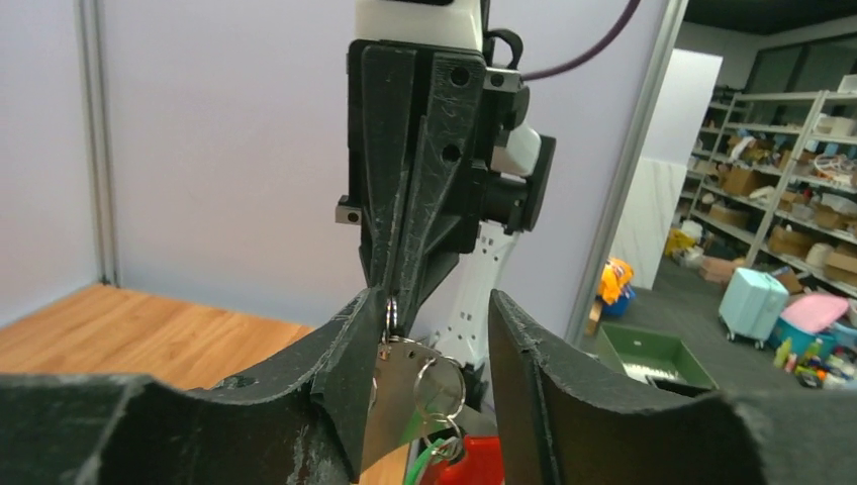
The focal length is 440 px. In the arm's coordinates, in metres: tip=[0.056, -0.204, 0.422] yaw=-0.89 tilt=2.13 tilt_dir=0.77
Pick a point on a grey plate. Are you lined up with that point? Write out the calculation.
Grey plate: pixel (397, 404)
Going straight down, the gripper lands at: (420, 366)
Offset right in the picture ≈ -0.006 m
Offset up in the picture ≈ -0.004 m
Picture right, in the arm's axes = (cos(yaw), sin(yaw)) = (cos(-0.89), sin(-0.89)) = (0.629, -0.777)
Picture up, in the arm's axes = (-sin(yaw), cos(yaw)) = (0.777, 0.629)
Move = offset right · picture right + offset up · picture up = -0.006 · (0.629, -0.777) + (-0.004) · (0.777, 0.629) = (-0.007, 0.002) m
Goal = tip + move = (0.056, -0.204) + (-0.007, 0.002) = (0.049, -0.202) m
Distance to move = √((-0.007)² + 0.002²) = 0.007 m
Lined up (within 0.02 m)? 0.007 < 0.02, so yes
